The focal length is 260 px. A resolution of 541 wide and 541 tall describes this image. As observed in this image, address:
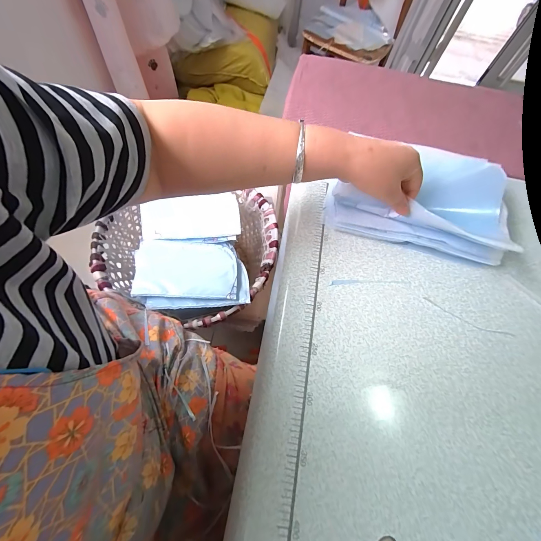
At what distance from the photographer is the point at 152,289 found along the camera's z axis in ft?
1.678

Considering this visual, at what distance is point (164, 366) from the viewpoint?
0.374 metres

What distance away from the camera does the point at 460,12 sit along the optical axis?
1162 mm

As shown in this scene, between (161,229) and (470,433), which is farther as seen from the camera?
(161,229)

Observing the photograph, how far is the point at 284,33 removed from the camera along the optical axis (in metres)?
1.804

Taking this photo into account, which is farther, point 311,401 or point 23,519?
point 311,401

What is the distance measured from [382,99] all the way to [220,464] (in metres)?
0.707

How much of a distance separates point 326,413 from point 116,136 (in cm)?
30.7

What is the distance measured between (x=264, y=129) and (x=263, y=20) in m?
1.752

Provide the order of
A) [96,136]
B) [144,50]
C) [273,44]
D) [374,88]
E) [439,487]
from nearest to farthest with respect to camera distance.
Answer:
1. [96,136]
2. [439,487]
3. [374,88]
4. [144,50]
5. [273,44]

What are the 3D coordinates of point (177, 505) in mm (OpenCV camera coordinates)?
(-135, 342, 377)

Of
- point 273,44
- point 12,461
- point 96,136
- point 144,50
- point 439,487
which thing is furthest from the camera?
point 273,44

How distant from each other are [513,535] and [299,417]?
20.5 centimetres

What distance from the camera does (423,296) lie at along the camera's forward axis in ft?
1.069

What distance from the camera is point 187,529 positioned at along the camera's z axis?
0.375 m

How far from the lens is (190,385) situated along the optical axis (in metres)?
0.385

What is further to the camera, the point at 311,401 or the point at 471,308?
the point at 471,308

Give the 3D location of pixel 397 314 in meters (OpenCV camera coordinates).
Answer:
(0.153, 0.053, 0.312)

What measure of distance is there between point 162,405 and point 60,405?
0.216 meters

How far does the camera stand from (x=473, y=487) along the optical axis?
24.0 cm

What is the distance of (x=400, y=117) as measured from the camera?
49.6 cm

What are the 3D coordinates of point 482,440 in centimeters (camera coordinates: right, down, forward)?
(21.2, 17.0, 25.9)

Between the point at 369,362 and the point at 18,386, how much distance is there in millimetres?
291
